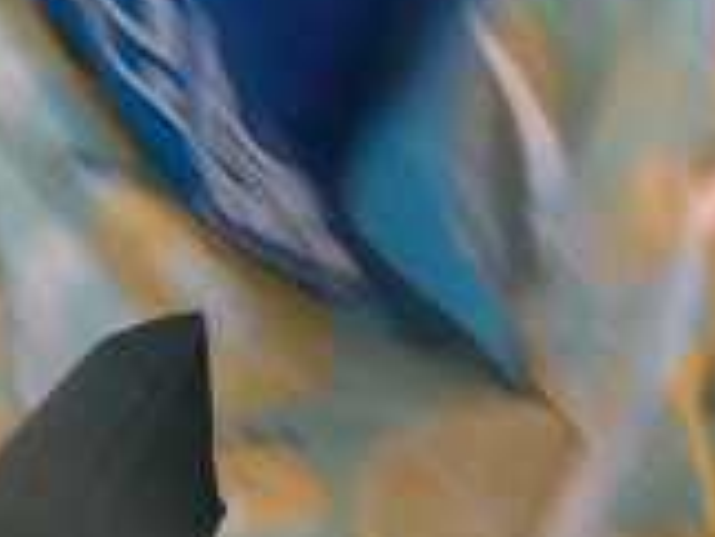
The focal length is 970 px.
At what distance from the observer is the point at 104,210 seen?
17.4cm

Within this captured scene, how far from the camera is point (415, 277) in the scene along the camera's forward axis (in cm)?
13.9

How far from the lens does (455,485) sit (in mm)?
161

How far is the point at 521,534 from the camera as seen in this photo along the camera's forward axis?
6.29 inches

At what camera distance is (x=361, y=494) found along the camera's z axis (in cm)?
16.4

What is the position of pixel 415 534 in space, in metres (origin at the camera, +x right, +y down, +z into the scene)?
(0.010, 0.046, 0.163)

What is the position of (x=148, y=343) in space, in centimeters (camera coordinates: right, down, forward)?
(-2.0, 0.7, 9.4)

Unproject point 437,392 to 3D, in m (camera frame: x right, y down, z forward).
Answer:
(0.014, 0.021, 0.159)

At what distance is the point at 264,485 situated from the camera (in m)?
0.168

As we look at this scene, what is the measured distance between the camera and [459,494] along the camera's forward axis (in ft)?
0.528

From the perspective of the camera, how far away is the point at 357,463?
0.164 m

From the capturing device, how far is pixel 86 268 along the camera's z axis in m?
0.178
